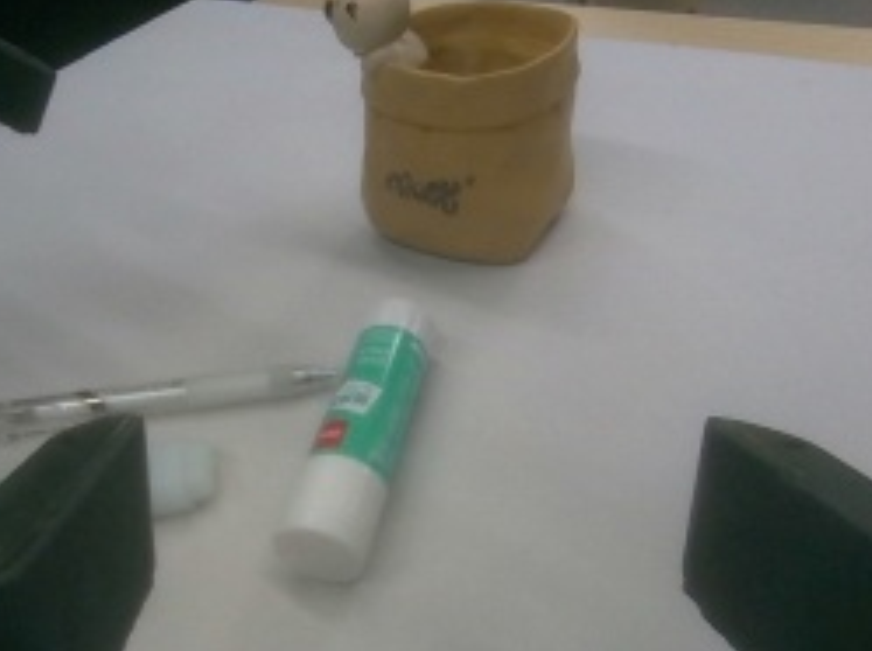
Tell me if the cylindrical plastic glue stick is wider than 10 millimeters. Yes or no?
Yes

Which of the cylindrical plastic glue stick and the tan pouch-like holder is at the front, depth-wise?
The cylindrical plastic glue stick

